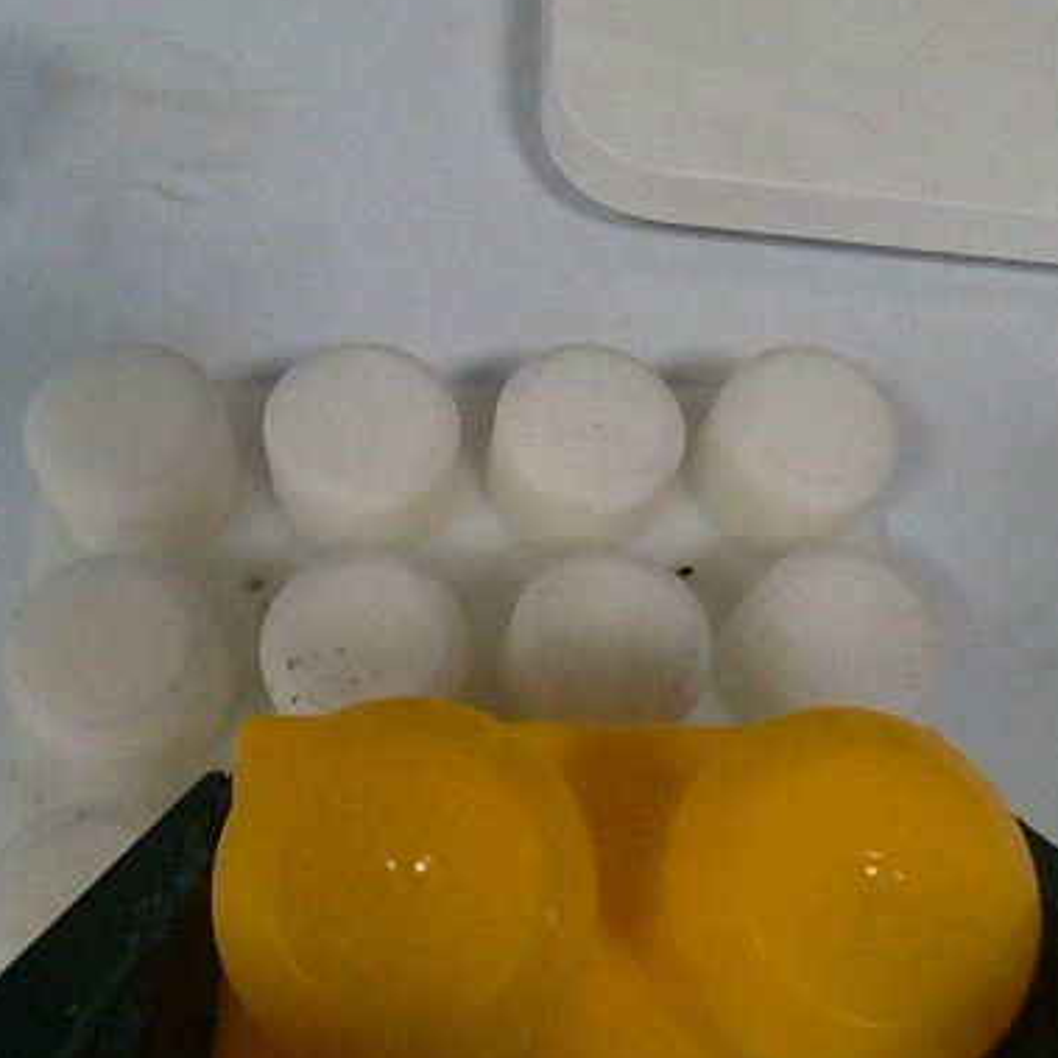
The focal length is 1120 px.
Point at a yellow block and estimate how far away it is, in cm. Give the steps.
Position in the image: (470, 908)
Edges: (213, 899), (1037, 904)
Size in the image = sqrt((1037 - 213)^2 + (904 - 899)^2) = 824 px
Physical size ≈ 5.7 cm
Depth = focal length * physical size / size in the image = 1120 * 5.7 / 824 = 7.7 cm
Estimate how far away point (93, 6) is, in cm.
20.1
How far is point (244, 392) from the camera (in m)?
0.18
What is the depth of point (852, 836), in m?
0.08
